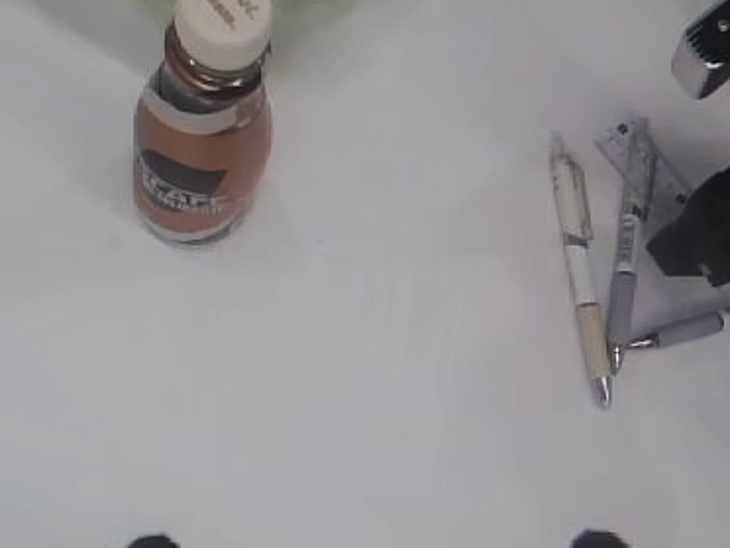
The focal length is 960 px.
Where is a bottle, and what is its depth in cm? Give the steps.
Pixel: (203, 116)
Opposite edges: (140, 103), (267, 103)
Span in the image = 267 - 140 = 127 px
Actual span ~ 5.1 cm
Depth = focal length * actual span / span in the image = 960 * 5.1 / 127 = 38.6 cm
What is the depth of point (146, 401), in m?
0.446
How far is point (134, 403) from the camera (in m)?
0.445
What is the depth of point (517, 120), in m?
0.526
